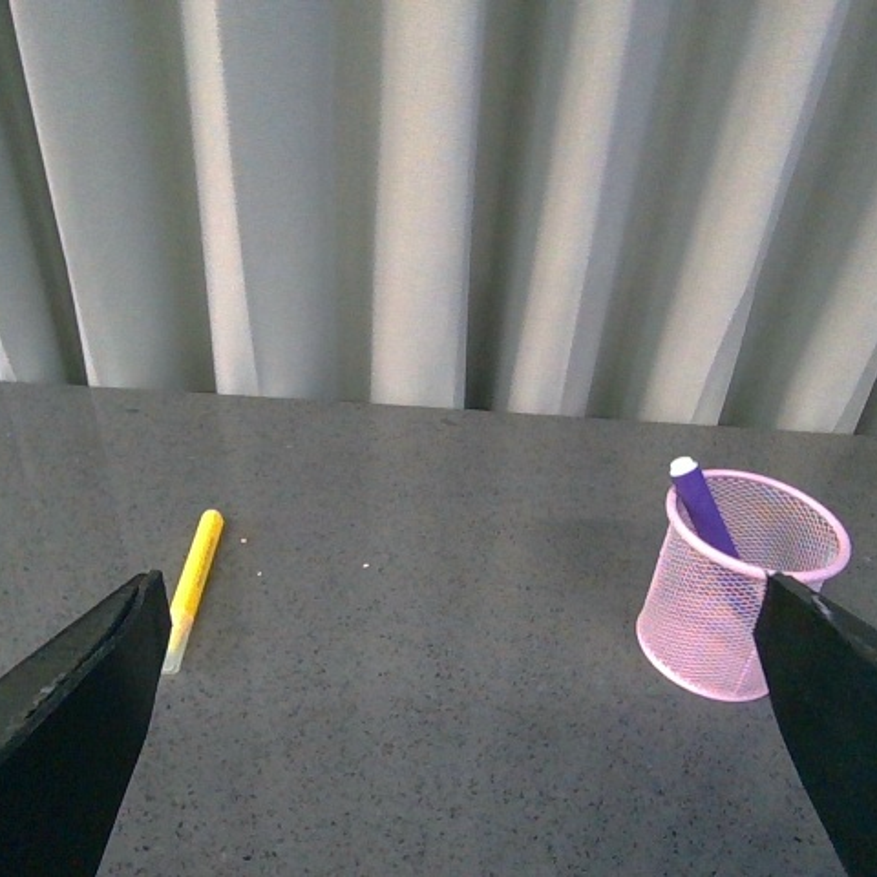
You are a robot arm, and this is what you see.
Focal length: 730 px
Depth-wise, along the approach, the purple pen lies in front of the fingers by 24 cm.
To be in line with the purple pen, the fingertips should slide 15 cm to the right.
